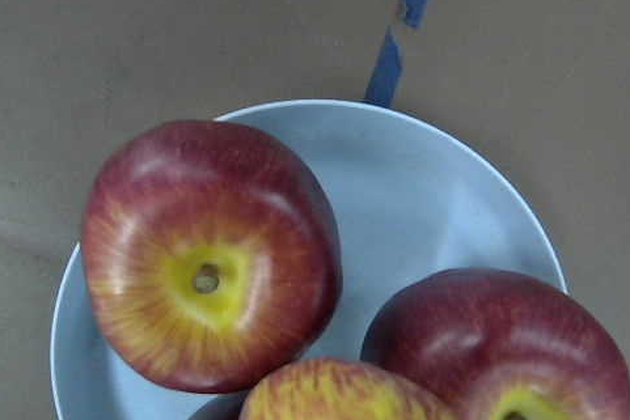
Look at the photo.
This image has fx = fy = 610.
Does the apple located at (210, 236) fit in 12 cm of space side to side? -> yes
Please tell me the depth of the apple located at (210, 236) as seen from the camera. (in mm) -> about 155 mm
